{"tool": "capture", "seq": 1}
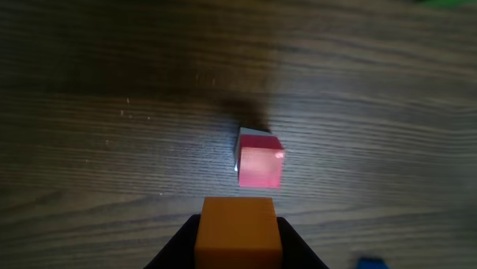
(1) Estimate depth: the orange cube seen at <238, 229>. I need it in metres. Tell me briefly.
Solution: Roughly 0.078 meters.
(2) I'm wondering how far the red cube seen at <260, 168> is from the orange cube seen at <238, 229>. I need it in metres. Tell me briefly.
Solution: roughly 0.081 meters
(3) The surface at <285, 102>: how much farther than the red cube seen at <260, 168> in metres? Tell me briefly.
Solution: 0.038 meters.
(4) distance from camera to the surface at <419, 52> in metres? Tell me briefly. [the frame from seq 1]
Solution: I'd estimate 0.189 meters.
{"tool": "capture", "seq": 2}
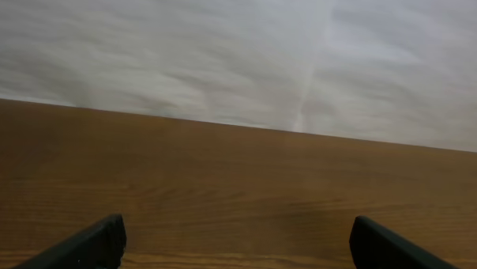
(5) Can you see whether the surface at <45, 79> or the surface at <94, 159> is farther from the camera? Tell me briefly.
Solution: I think the surface at <45, 79>.
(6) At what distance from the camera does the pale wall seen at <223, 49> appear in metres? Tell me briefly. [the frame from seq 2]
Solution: About 0.584 meters from the camera.
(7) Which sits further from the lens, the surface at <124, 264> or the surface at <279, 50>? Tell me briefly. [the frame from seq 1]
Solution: the surface at <124, 264>
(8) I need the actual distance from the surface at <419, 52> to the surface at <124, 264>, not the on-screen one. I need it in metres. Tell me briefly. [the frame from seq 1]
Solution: Roughly 0.297 meters in a straight line.
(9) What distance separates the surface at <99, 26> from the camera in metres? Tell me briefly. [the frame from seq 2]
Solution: 0.533 meters from the camera.
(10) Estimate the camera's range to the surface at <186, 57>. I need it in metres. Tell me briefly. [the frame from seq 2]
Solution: Maybe 0.585 meters.
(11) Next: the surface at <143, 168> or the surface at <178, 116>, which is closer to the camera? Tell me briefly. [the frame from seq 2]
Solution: The surface at <143, 168> is in front.
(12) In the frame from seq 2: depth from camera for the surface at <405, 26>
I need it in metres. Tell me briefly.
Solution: That's 0.596 meters.
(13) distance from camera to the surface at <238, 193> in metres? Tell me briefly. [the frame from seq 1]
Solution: Roughly 0.213 meters.
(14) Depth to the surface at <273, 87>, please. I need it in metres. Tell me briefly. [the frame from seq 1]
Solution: Around 0.191 meters.
